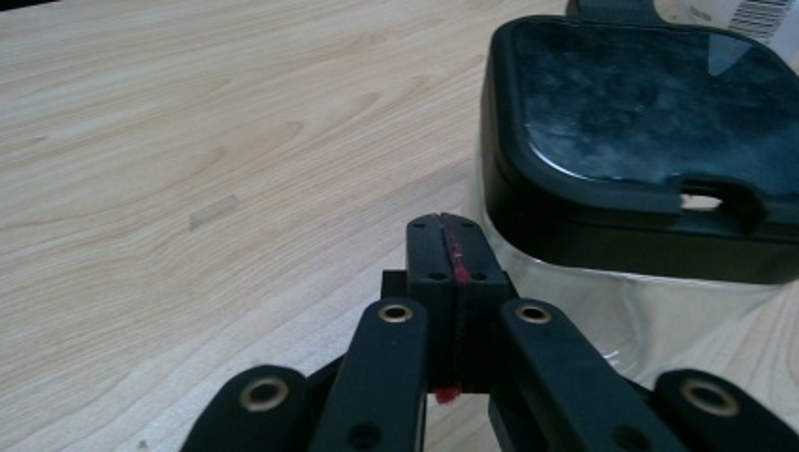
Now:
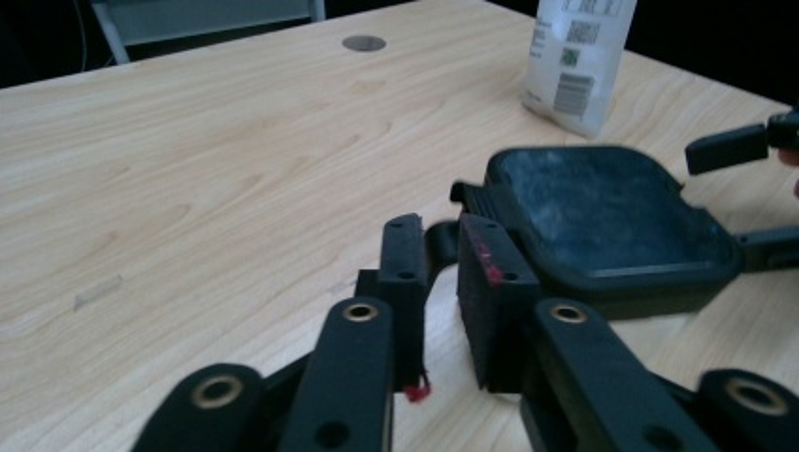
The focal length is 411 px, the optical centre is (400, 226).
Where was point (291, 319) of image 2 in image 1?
hidden
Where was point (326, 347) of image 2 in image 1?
on the gripper
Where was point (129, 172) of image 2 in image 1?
[230, 84]
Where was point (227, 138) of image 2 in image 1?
[333, 52]
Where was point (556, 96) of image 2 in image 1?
[736, 14]
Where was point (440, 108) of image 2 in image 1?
hidden
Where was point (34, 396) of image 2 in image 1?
[160, 321]
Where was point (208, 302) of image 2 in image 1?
[338, 231]
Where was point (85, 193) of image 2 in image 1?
[187, 104]
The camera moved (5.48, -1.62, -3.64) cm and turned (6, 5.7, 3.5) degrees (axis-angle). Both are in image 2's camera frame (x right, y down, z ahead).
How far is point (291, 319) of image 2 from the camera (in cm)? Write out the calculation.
In image 1: hidden, so can't triangulate
Depth by eye: about 20.4 cm
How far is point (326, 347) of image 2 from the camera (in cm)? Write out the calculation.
In image 1: it moves with the camera, so can't triangulate
Depth by eye: about 6.4 cm
